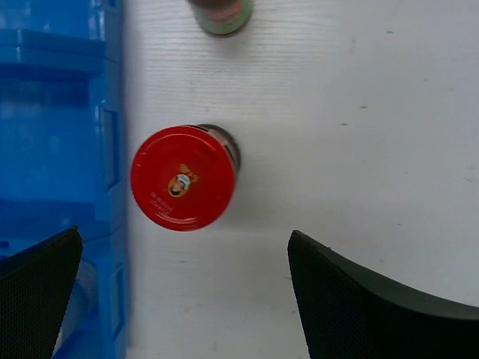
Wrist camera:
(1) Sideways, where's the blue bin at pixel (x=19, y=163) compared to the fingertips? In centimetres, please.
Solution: 19 left
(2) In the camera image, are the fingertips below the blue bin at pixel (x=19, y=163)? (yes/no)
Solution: yes
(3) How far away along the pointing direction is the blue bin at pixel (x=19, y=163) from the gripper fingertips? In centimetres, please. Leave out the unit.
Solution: 18
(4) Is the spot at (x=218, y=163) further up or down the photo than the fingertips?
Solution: up
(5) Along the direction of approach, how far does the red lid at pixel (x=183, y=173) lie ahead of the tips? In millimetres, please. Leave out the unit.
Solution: 64
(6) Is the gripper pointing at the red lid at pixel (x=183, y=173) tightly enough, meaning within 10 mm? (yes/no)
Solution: no
